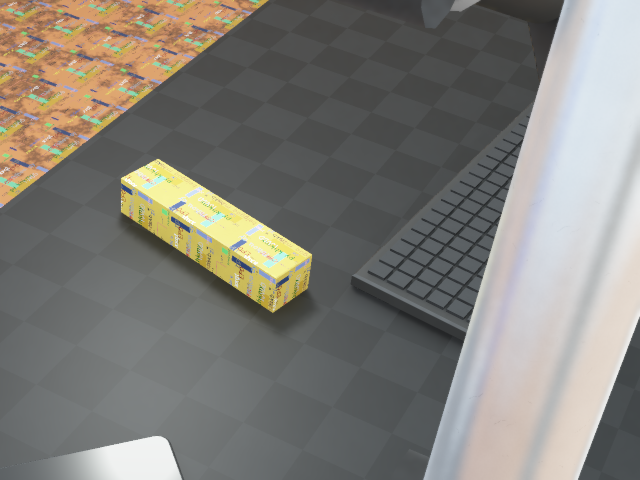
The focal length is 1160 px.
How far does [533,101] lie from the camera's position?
1231mm

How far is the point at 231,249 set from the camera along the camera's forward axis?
94.5 centimetres

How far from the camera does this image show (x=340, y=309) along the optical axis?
95.9 centimetres

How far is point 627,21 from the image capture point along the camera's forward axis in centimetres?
43.0

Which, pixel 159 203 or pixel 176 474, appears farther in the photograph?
pixel 159 203

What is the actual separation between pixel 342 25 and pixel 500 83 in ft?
0.658

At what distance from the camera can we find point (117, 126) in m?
1.132

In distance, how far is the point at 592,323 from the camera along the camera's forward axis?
48.9 centimetres

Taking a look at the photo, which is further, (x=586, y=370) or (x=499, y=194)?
(x=499, y=194)

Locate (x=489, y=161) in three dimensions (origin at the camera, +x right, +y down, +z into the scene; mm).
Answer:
(165, -76, 1125)

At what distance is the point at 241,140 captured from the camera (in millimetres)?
1137

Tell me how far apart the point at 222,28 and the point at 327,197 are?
7.386ft

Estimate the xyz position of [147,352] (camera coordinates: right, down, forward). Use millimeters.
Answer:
(-134, 87, 896)

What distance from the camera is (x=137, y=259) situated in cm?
98.0

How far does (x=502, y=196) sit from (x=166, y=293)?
33.6 centimetres

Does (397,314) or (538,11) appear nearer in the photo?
(538,11)

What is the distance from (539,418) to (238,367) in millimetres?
413
